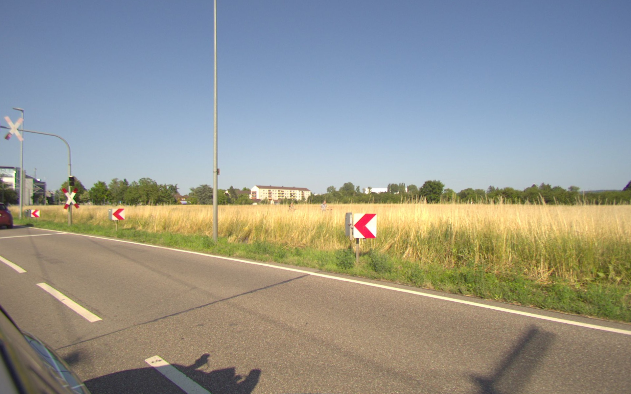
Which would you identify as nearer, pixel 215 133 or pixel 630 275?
pixel 630 275

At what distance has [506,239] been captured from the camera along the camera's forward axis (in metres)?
5.92

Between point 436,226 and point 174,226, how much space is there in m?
11.7

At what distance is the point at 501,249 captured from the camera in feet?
20.2

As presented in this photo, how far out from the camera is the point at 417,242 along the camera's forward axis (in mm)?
7321

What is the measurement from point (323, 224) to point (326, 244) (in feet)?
5.77

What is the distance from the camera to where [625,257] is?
5066 mm

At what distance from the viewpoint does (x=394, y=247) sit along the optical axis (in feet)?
24.8

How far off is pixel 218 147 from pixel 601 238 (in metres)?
9.65

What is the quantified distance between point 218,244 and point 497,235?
7.60 m

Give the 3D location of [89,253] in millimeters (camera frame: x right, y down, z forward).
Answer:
(-6386, 1617, 9492)

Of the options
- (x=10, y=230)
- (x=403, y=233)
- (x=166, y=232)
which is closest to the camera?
(x=403, y=233)

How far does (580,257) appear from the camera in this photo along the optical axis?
17.1ft

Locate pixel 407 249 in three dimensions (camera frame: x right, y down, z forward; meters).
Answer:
(2.26, 1.21, 7.66)

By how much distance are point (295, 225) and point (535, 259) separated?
22.3 feet

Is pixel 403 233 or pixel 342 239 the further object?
pixel 342 239

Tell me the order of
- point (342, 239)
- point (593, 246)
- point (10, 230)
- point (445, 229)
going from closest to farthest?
point (593, 246) → point (445, 229) → point (342, 239) → point (10, 230)

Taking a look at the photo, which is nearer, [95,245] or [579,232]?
[579,232]

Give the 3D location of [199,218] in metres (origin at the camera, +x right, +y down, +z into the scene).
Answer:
(-5.24, 1.02, 15.48)

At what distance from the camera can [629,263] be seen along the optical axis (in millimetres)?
5016

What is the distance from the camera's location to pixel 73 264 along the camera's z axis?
25.5 feet

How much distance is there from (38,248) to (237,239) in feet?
21.0

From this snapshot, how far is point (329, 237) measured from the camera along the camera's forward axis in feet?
31.0
